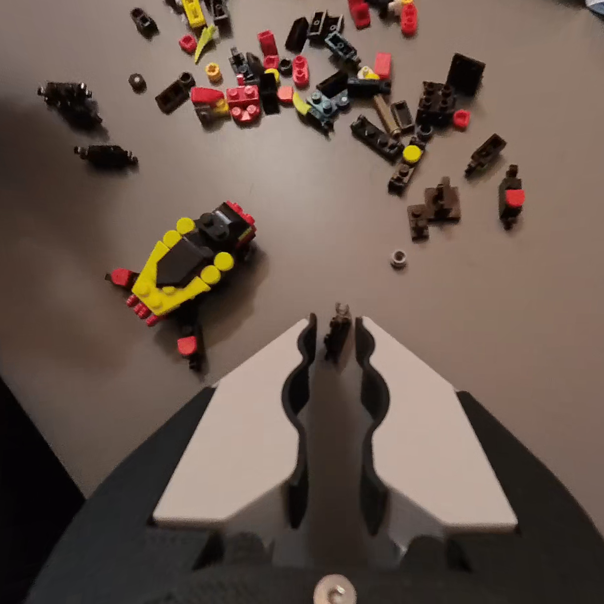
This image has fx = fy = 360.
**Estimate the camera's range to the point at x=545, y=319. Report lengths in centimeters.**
Roughly 15.2 centimeters

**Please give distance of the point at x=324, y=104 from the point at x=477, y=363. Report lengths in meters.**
Roughly 0.148 meters

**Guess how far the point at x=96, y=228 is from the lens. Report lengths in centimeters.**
Roughly 19.9 centimeters

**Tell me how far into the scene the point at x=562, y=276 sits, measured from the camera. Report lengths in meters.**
Roughly 0.156 meters

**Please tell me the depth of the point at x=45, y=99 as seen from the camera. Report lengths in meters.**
Roughly 0.224 meters

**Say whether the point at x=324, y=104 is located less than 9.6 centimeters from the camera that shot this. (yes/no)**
No

